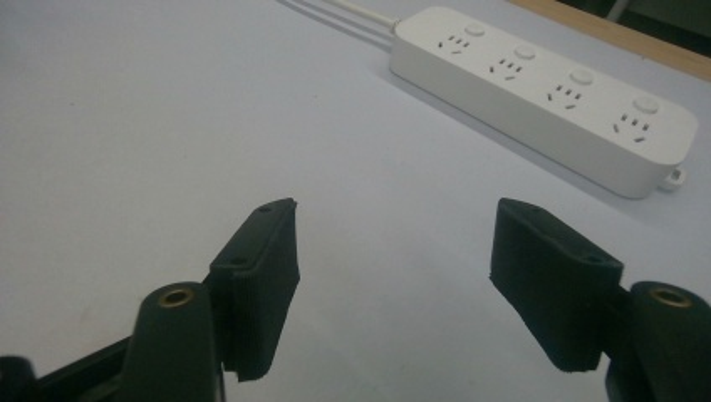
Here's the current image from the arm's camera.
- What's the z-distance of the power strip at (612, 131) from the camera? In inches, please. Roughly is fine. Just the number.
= 8
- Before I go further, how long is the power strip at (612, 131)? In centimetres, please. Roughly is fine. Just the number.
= 19
